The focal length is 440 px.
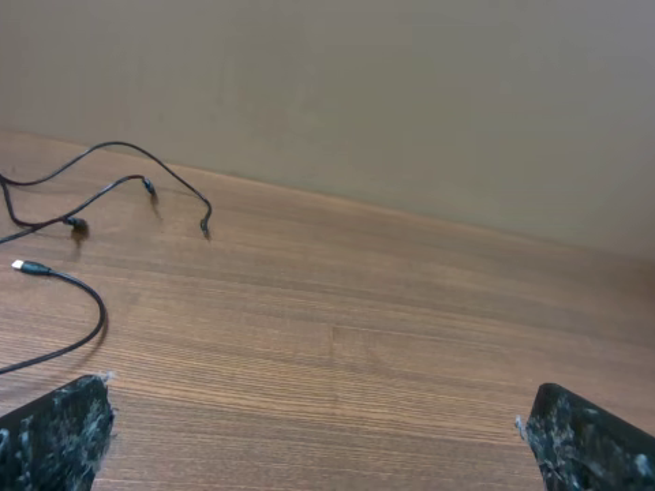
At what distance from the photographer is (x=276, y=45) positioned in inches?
21.14

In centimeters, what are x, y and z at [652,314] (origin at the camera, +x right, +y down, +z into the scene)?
(41.8, 8.9, 56.4)

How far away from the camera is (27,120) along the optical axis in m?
0.567

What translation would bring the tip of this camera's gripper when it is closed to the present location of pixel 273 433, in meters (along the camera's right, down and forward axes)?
(-0.033, 0.087, 0.188)

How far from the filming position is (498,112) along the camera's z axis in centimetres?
59.0

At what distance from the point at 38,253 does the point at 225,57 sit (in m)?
0.313

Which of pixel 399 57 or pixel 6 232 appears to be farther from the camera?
pixel 399 57

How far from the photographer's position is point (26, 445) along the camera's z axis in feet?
0.228

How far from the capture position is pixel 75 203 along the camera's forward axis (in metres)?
0.456

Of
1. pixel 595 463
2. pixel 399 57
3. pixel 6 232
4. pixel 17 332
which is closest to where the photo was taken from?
pixel 595 463

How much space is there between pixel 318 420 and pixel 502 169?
47.8 cm

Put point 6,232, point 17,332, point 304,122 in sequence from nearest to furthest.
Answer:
point 17,332 → point 6,232 → point 304,122

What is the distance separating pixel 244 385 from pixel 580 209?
23.27 inches

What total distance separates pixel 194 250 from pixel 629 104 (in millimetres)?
591

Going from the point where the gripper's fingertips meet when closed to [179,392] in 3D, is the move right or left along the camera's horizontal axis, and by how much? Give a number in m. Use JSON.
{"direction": "left", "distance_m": 0.097}

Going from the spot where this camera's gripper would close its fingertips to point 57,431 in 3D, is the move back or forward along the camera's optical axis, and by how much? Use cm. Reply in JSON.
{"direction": "back", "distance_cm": 1.8}

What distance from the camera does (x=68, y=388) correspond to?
82 mm

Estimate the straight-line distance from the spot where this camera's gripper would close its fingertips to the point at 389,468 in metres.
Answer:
0.221

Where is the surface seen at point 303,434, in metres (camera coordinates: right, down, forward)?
(-0.016, 0.124, 0.289)

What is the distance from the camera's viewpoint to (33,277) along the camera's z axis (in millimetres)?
349

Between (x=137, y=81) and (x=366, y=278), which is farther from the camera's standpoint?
(x=137, y=81)

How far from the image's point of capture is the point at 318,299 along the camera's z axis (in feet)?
1.369

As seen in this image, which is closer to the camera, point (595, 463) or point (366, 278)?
point (595, 463)

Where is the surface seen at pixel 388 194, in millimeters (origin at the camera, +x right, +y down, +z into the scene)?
(88, -74, 645)

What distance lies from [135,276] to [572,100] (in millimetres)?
575

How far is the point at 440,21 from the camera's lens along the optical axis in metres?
0.530

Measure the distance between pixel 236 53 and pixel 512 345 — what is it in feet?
1.493
